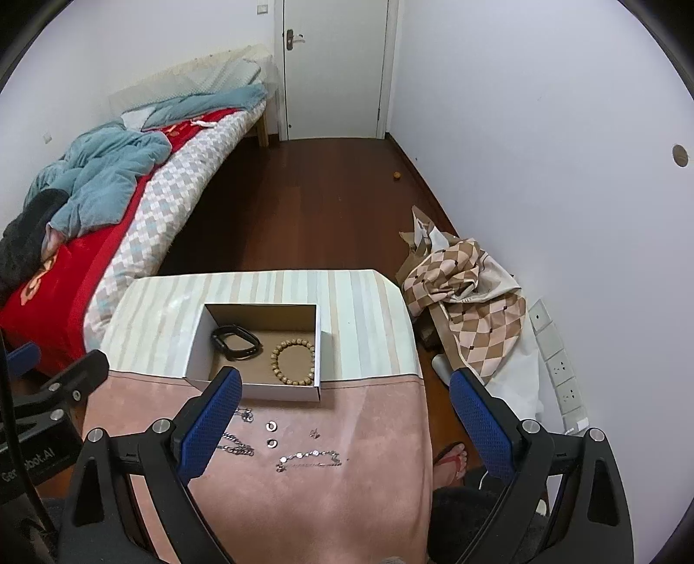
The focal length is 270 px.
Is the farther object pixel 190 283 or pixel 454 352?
pixel 454 352

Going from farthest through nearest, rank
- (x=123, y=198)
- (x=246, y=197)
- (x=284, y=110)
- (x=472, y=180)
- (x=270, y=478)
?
(x=284, y=110), (x=246, y=197), (x=472, y=180), (x=123, y=198), (x=270, y=478)

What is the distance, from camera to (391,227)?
1.300 meters

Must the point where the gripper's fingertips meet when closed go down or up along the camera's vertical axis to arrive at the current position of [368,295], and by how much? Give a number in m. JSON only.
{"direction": "up", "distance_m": 0.034}

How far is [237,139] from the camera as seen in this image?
1130mm

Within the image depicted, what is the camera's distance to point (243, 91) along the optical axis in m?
1.316

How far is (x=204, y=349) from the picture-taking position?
349 mm

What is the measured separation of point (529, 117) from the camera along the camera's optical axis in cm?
54.5

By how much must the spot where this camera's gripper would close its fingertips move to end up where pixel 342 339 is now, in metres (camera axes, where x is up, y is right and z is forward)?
(-0.034, -0.004, 0.284)

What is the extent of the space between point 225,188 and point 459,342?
158.0 cm

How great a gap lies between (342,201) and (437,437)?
123.7 centimetres

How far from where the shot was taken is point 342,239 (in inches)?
48.32

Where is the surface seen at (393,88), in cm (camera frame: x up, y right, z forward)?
(171.1, 40.5, 171.7)

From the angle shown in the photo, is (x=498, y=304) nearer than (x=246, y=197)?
Yes

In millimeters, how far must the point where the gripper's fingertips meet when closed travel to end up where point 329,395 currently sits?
252

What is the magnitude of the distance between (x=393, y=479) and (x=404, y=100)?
6.960ft

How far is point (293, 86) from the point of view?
1644mm

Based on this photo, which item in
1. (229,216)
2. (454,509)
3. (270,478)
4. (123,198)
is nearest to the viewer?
(270,478)

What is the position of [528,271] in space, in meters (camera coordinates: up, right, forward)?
(0.070, 0.588, 0.706)

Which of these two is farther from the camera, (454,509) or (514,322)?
(514,322)

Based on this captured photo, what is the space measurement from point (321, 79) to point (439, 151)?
4.056 ft

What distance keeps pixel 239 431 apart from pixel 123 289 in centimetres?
43.1

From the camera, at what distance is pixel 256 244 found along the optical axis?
1184mm

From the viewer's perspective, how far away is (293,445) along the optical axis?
0.310 metres

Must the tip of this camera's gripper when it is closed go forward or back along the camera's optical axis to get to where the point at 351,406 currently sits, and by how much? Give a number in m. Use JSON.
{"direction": "forward", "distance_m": 0.219}

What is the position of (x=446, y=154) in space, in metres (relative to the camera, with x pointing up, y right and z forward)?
(0.705, 0.517, 1.154)

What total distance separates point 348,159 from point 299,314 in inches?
68.38
